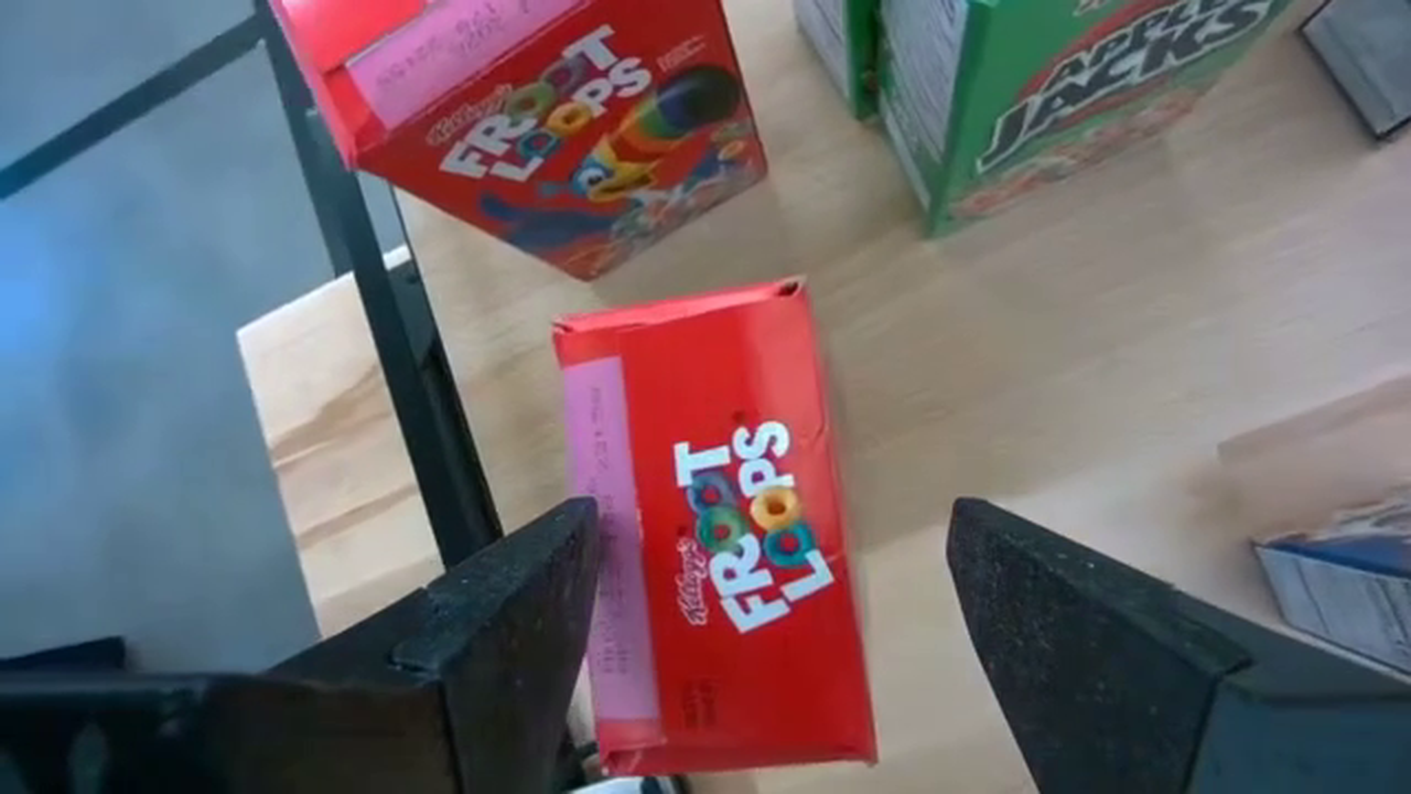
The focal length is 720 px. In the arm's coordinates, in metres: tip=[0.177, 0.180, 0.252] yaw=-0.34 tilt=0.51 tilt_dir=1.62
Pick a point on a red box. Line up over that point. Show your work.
Red box: pixel (717, 519)
Going straight down, the gripper lands at: (777, 528)
Gap right in the picture ~ -0.009 m
Gap up in the picture ~ 0.002 m
Picture right, in the arm's axes = (cos(yaw), sin(yaw)) = (cos(-0.34), sin(-0.34)) = (0.943, -0.333)
Picture up, in the arm's axes = (-sin(yaw), cos(yaw)) = (0.333, 0.943)
Move = gap right * picture right + gap up * picture up = -0.009 * (0.943, -0.333) + 0.002 * (0.333, 0.943) = (-0.008, 0.005) m
New position = tip + move = (0.177, 0.180) + (-0.008, 0.005) = (0.169, 0.185) m
Distance to move = sqrt((-0.008)**2 + 0.005**2) = 0.009 m
Lined up already (within 0.02 m)? 0.009 < 0.02, so yes
